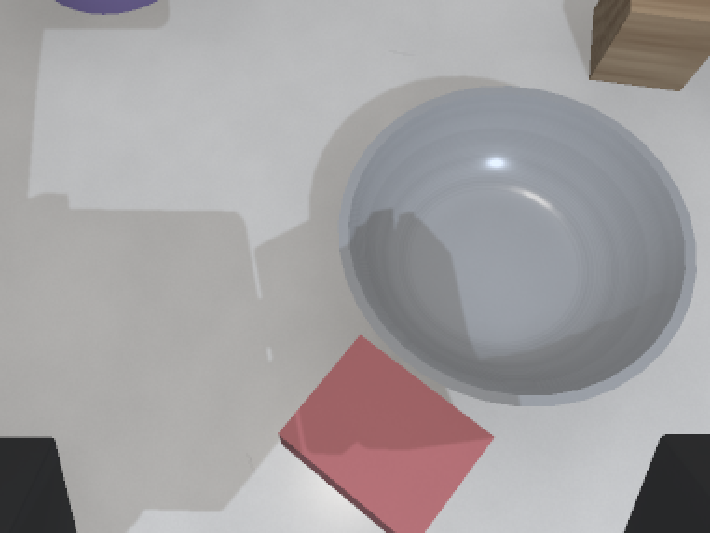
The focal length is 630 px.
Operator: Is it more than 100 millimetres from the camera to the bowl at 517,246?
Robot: Yes.
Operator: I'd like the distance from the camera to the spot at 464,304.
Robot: About 200 millimetres.
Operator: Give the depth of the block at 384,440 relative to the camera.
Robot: About 161 millimetres.
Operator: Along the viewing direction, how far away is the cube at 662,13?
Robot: About 213 millimetres.
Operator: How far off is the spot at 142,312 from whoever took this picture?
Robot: About 197 millimetres.
